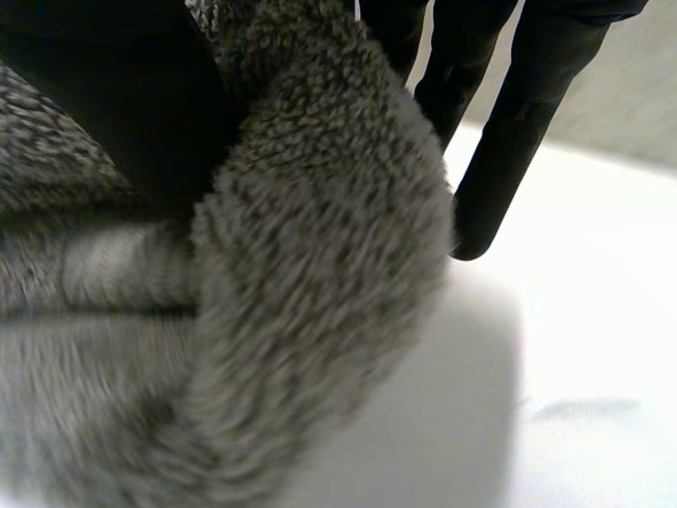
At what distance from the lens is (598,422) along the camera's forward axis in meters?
0.30

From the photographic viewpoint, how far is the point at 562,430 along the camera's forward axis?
0.976 ft

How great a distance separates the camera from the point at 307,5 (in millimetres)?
93

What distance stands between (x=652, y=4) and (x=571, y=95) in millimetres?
112

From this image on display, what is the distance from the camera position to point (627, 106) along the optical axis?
52.5 cm

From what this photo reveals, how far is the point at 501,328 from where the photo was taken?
0.34 meters

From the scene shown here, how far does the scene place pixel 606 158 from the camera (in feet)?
1.73

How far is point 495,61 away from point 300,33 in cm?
54.7

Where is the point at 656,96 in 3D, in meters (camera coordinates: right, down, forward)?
(0.360, -0.178, 0.510)

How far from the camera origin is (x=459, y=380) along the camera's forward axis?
31.9 cm

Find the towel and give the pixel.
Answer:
(308, 274)

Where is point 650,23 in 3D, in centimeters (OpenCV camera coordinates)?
(33.8, -25.0, 48.8)

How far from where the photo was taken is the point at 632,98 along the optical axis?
51.9 centimetres
